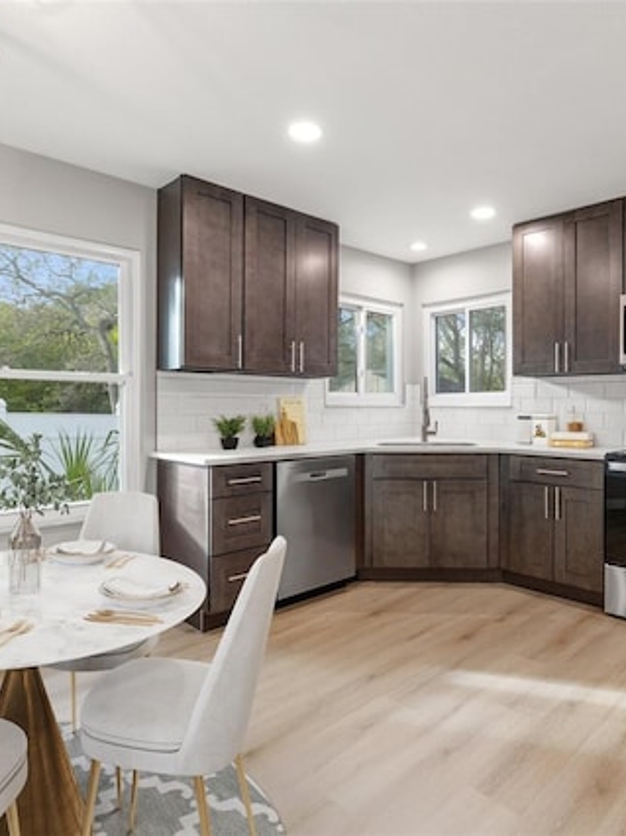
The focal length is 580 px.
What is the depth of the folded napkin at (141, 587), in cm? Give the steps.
Endpoints: (100, 587), (180, 591)
Physical size ≈ 22.1 cm
Apparent size = sqrt((180 - 100)^2 + (591 - 587)^2) = 80 px
Depth = focal length * physical size / apparent size = 580 * 22.1 / 80 = 160.2 cm
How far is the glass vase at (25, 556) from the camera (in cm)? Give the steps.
Endpoints: (25, 509), (25, 595)
Physical size ≈ 24.8 cm
Apparent size = 595 - 509 = 86 px
Depth = focal length * physical size / apparent size = 580 * 24.8 / 86 = 167.3 cm
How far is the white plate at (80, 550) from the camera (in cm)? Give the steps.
Endpoints: (51, 550), (116, 550)
Physical size ≈ 22.0 cm
Apparent size = 116 - 51 = 65 px
Depth = focal length * physical size / apparent size = 580 * 22.0 / 65 = 196.3 cm
